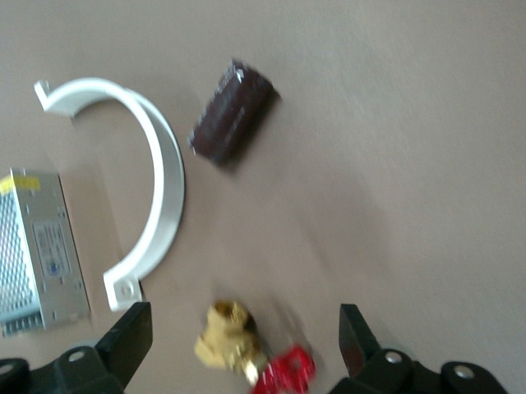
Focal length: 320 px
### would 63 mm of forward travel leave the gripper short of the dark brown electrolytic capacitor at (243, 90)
no

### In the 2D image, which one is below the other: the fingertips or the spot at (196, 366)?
the spot at (196, 366)

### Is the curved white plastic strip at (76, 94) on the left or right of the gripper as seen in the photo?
left

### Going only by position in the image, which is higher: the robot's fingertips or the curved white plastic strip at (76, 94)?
the curved white plastic strip at (76, 94)

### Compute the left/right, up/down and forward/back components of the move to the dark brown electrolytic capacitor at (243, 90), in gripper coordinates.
left 3 mm / up 125 mm / forward 37 mm

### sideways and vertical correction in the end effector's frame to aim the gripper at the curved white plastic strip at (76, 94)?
left 142 mm / up 139 mm

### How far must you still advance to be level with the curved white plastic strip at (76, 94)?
102 mm

